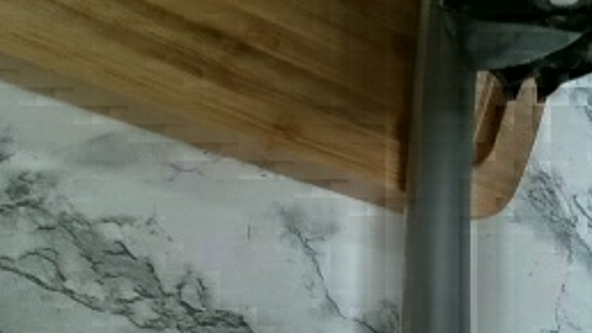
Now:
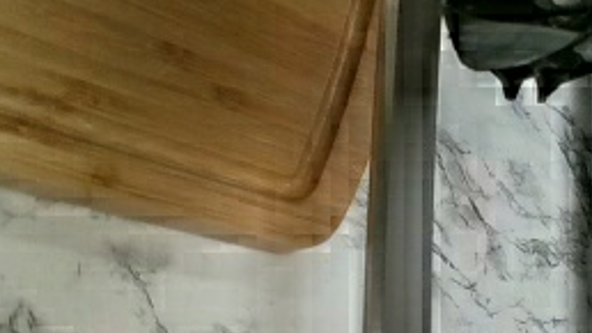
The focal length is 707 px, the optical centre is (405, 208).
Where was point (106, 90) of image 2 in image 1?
[286, 31]
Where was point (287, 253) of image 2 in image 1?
hidden
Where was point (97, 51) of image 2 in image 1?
out of view
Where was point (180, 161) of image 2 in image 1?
[359, 114]
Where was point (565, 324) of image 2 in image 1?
out of view
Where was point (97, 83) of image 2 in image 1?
[277, 22]
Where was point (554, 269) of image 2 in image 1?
out of view
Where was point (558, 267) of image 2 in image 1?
out of view
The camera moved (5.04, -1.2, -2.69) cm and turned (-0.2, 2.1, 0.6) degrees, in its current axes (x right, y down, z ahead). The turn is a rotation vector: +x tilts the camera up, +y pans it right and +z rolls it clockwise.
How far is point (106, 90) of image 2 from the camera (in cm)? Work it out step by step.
In image 1: (286, 31)
Lens distortion: small
With the camera's turn undone = (286, 31) rotated by (0.2, -2.1, -0.6) degrees = (257, 29)
Shift in x = 257 - 106 = 151 px
Pixels from centre = 257 - 405 = -148 px
Depth = (focal length * move right - pixels from centre * move ahead) / shift = (707 * 5.04 - (-148) * (-2.69)) / 151 = (3563.28 - 398.12) / 151 = 3165.16 / 151 = 21.0 cm
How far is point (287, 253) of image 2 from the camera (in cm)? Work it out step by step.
In image 1: hidden, so can't triangulate
Depth by eye: about 25.9 cm
